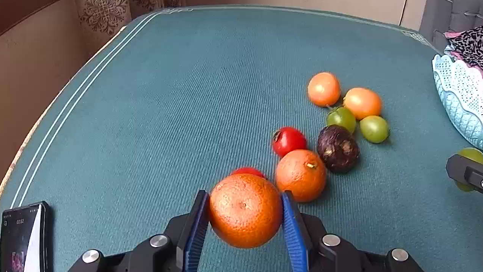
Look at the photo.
**Set the gripper width for the orange at (246, 209): how wide is it? Give it in centimetres.**
Approximately 3.4 cm.

**For the green tomato at (374, 127) and the orange at (246, 209), whose distance to the camera is larger?**
The green tomato.

**What depth would a depth sensor at the camera report for the dark wrinkled fruit? Give it in centimetres.**
Approximately 18.2 cm.

**dist the green tomato at (374, 127) to the dark wrinkled fruit at (336, 146)? Give it in centimetres.**
Approximately 5.8 cm.

